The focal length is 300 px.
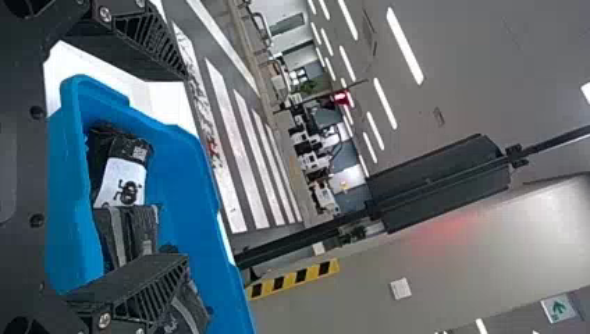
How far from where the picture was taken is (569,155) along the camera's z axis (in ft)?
7.40

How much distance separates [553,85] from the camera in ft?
7.23

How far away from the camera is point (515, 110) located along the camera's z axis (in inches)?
106.54

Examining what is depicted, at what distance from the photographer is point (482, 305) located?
6.909 ft

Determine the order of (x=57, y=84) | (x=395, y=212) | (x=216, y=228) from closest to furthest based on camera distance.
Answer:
1. (x=57, y=84)
2. (x=216, y=228)
3. (x=395, y=212)

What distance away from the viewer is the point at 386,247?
89.76 inches

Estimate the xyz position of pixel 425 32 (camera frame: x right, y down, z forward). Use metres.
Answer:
(1.603, -1.701, 3.840)

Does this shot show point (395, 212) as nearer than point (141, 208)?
No

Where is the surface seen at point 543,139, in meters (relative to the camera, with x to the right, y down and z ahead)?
(2.022, -0.214, 2.485)

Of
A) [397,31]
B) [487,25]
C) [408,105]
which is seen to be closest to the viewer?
[487,25]

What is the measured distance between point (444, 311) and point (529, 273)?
637 millimetres

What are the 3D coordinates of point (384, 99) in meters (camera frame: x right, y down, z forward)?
(1.831, -1.425, 6.503)

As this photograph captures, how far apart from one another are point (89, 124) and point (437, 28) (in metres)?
4.00

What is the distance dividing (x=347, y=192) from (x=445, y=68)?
642.5 cm

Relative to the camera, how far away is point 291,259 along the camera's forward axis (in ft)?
14.34

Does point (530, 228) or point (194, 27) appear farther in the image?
point (194, 27)

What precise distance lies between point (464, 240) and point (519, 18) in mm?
1743

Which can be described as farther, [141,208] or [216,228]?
[216,228]

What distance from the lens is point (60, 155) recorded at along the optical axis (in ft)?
0.79

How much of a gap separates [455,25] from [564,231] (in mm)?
2204

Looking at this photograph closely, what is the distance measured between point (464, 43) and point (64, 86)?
363.1 cm

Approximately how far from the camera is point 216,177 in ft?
9.00

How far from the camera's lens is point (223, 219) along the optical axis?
2.56 meters
